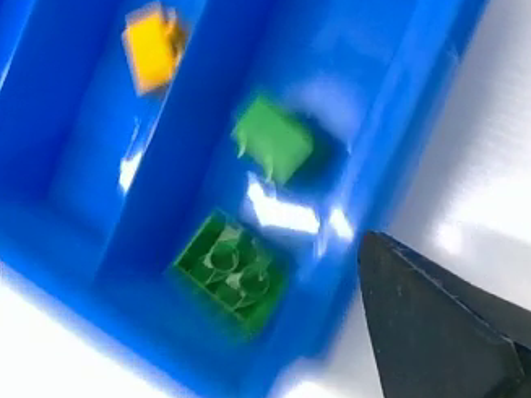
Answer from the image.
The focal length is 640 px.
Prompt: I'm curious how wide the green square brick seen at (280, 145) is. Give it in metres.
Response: 0.022 m

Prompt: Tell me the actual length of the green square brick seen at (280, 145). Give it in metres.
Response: 0.031 m

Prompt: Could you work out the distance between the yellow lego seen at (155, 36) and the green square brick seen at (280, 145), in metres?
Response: 0.076 m

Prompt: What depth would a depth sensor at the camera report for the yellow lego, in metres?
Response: 0.277 m

